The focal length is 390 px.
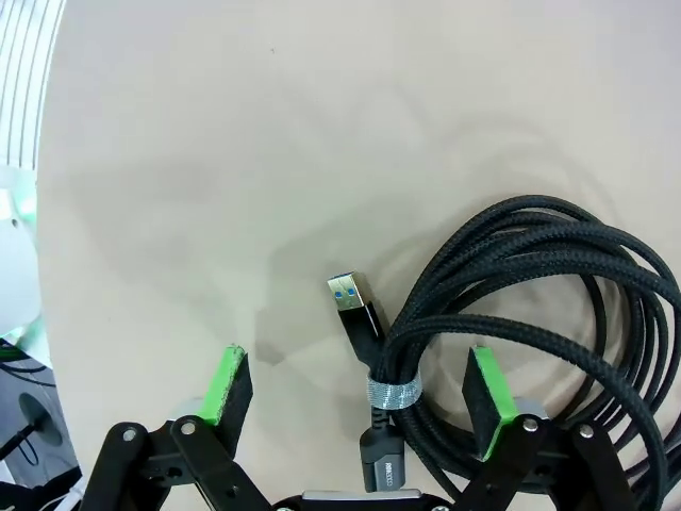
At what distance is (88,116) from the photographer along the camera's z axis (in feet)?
0.470

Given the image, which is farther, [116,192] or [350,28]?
[116,192]

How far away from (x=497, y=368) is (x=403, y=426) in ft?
0.150

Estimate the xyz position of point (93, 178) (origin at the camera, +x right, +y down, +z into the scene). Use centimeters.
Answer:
(-11.5, -3.9, 15.1)

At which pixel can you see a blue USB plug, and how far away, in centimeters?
(351, 298), 13.8 centimeters

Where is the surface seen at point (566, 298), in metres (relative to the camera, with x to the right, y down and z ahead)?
(0.088, 0.014, 0.134)

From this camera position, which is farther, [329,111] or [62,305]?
[62,305]

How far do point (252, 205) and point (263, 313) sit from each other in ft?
0.142

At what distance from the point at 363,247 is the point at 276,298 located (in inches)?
1.60

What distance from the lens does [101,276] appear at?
0.538 ft

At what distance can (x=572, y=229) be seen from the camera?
10.6cm

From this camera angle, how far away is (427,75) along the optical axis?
12.1 centimetres

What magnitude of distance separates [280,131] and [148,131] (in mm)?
59

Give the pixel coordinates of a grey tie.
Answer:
(394, 392)

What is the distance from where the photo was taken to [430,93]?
0.123 meters

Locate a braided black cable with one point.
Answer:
(531,256)

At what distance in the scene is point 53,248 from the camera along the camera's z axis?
166mm

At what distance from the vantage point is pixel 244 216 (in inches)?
5.69

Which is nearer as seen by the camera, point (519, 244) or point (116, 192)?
point (519, 244)

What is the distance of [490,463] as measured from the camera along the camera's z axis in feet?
0.256
